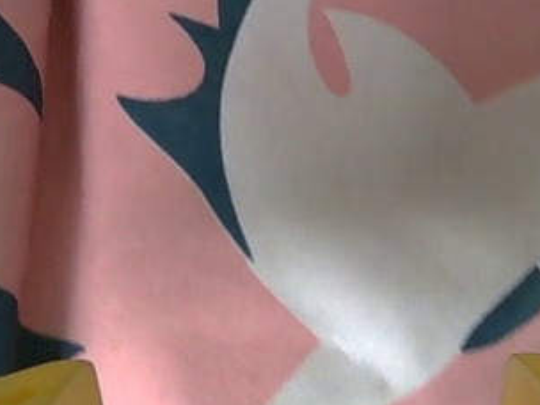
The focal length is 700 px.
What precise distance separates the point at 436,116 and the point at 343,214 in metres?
0.024

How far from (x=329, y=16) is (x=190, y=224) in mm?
47

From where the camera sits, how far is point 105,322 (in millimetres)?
135

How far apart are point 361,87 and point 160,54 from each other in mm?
41

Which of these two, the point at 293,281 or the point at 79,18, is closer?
the point at 293,281

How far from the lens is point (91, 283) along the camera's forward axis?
0.137 m

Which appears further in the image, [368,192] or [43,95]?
[43,95]

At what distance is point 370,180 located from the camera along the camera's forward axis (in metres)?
0.123

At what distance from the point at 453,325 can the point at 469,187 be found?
0.024 metres

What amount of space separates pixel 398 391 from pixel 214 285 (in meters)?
0.038

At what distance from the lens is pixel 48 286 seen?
141 mm

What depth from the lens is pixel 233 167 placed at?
0.131m

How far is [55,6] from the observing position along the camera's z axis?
15.6cm

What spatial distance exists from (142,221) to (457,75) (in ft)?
0.211

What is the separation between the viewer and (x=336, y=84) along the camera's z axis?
0.124 meters

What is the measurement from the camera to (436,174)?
0.120m

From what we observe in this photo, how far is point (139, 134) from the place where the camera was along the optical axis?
0.137 meters

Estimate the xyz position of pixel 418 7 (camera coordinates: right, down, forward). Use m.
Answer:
(0.026, -0.034, 0.117)

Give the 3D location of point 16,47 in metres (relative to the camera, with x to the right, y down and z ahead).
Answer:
(-0.053, -0.032, 0.143)

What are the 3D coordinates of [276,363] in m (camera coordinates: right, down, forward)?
(0.001, 0.029, 0.129)
